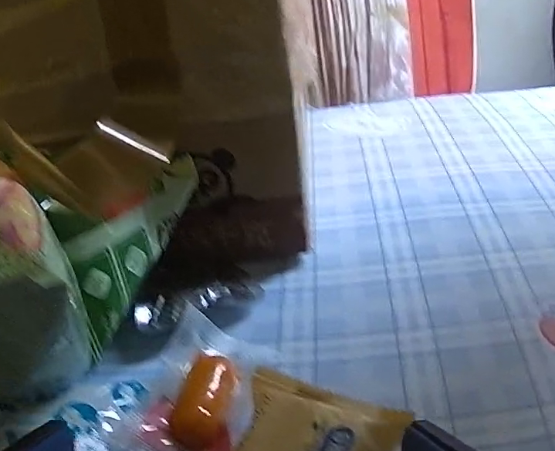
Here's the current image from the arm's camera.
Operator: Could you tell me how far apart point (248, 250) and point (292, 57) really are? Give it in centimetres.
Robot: 10.2 cm
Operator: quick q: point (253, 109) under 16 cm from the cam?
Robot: No
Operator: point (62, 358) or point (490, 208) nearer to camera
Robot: Point (62, 358)
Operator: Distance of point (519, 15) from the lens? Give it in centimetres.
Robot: 147.3 cm
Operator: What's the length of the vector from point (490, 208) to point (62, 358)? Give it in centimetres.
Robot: 24.6 cm
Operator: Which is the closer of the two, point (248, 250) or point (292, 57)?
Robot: Point (292, 57)
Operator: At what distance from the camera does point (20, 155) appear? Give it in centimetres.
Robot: 19.1 cm
